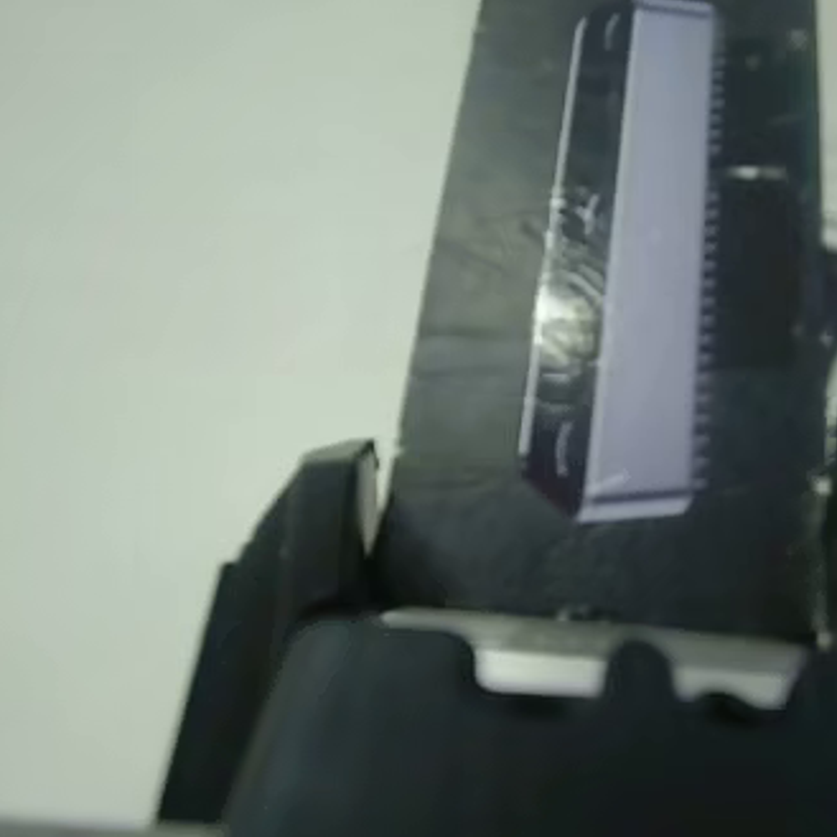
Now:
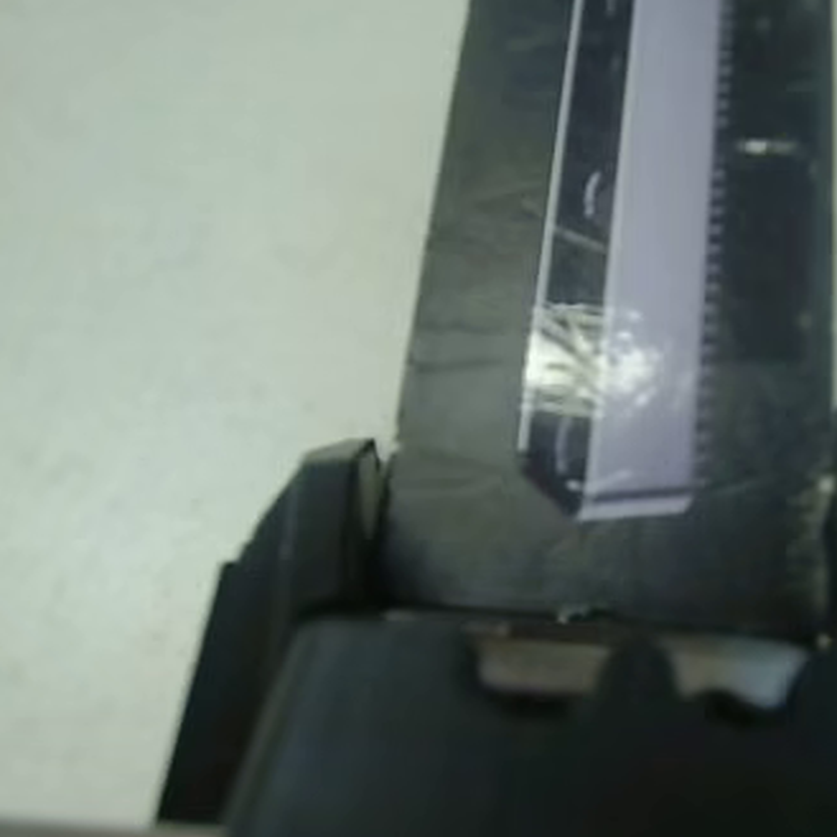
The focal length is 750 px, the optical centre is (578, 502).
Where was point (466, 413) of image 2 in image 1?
moved
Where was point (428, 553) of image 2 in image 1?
moved
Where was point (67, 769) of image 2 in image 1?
hidden
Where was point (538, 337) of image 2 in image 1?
moved
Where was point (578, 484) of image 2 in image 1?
moved
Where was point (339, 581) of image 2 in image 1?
on the gripper
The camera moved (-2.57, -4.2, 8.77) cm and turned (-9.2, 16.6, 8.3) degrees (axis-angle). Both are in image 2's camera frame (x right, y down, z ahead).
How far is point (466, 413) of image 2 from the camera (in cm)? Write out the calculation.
In image 1: it moved, so can't triangulate
Depth by eye ~ 9.7 cm
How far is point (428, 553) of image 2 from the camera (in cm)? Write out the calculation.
In image 1: it moved, so can't triangulate
Depth by eye ~ 9.0 cm
